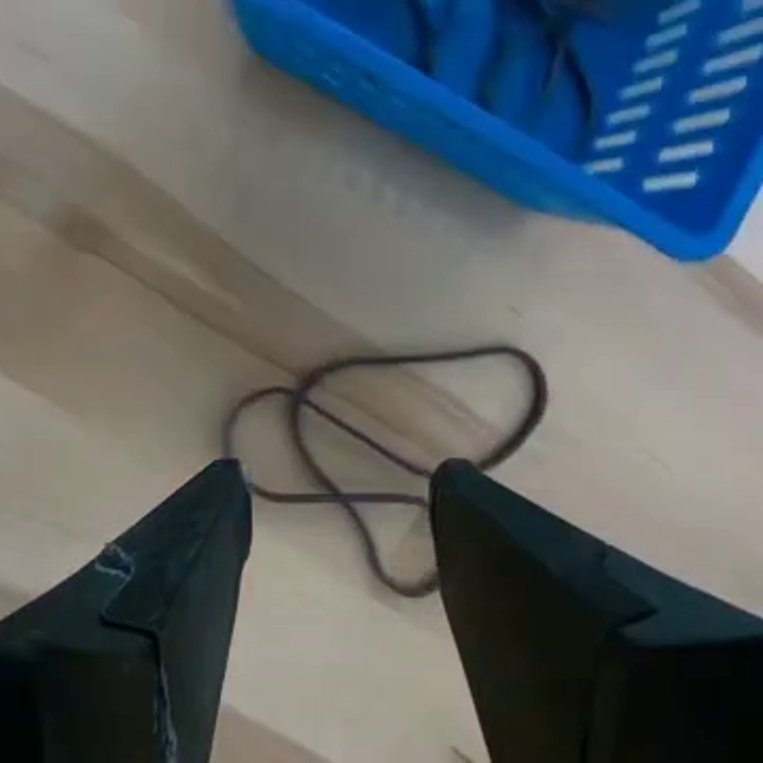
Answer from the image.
Question: Along the hand's own axes, what displacement gets it to the blue basket at <704, 66>?
Answer: You'd move 81 mm to the right, 66 mm up and 68 mm forward.

